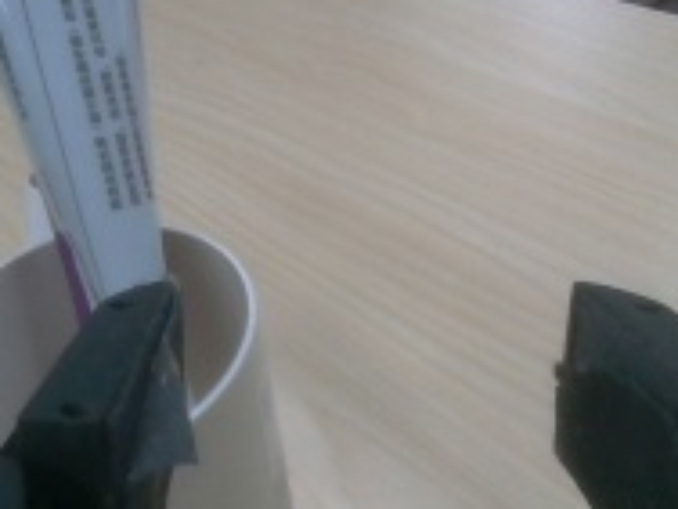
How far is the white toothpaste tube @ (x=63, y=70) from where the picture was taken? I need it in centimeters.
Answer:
15.5 cm
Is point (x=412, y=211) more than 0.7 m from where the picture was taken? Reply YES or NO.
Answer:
NO
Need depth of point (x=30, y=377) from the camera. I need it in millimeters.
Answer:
199 mm
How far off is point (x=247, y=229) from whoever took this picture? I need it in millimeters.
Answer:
351 mm
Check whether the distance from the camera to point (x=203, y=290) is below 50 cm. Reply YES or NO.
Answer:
YES
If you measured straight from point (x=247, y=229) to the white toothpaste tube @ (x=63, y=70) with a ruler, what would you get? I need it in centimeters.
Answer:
19.8 cm
